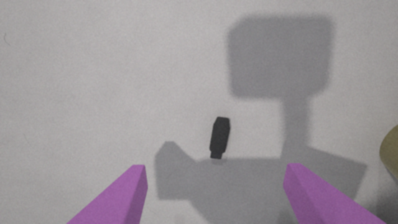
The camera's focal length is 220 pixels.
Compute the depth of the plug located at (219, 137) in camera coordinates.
The depth is 5.9 in.
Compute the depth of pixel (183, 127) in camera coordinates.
The depth is 6.1 in.
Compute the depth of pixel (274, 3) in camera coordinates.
The depth is 4.8 in.
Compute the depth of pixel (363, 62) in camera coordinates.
The depth is 5.3 in.
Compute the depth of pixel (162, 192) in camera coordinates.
The depth is 7.1 in.
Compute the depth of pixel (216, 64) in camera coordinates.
The depth is 5.4 in.
